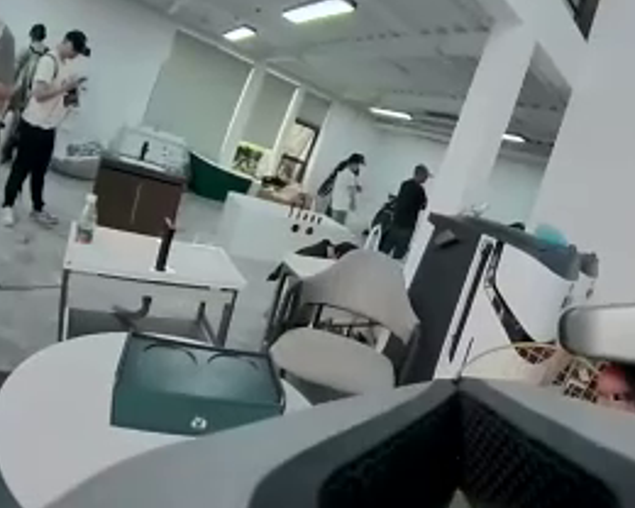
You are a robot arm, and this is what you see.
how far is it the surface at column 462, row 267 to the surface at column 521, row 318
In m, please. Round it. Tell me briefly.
Roughly 0.3m.
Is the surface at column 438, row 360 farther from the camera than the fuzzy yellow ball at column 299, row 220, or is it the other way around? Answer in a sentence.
The camera can't see the fuzzy yellow ball from here.
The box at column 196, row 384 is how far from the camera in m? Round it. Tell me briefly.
Roughly 0.6m.
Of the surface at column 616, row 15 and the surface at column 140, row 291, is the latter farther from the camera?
no
